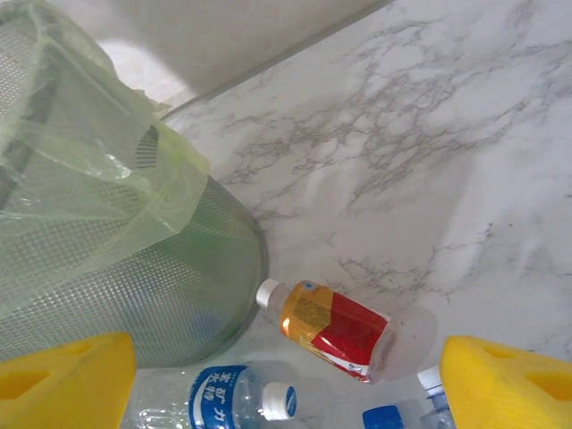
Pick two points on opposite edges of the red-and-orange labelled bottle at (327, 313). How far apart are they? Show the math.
Physical size ≈ 5.4 cm
Endpoints: (310, 351), (337, 293)
Size in pixels = √((337 − 310)² + (351 − 293)²) = 64 px
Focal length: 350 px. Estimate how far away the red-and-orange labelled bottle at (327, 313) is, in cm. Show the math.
Distance = focal length × physical size ÷ size in pixels = 350 × 5.4 ÷ 64 = 29.5 cm
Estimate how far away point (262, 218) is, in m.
0.436
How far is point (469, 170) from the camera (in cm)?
34.9
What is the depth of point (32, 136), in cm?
15.7
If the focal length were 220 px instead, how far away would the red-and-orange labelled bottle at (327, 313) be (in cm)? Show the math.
Distance = focal length × physical size ÷ size in pixels = 220 × 5.4 ÷ 64 = 18.6 cm
